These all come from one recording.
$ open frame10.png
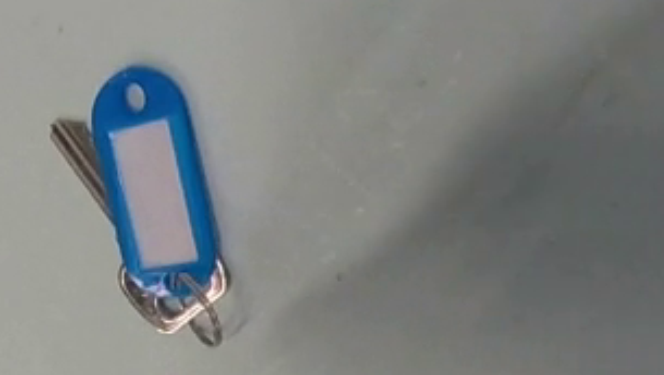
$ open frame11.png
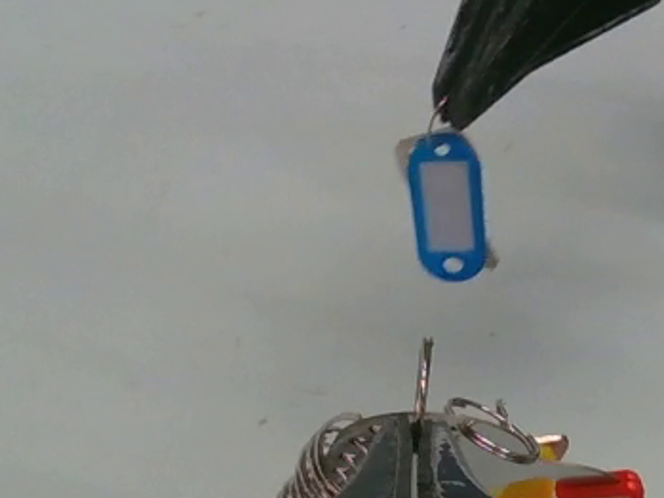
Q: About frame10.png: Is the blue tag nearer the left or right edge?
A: left
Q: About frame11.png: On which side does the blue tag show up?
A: right
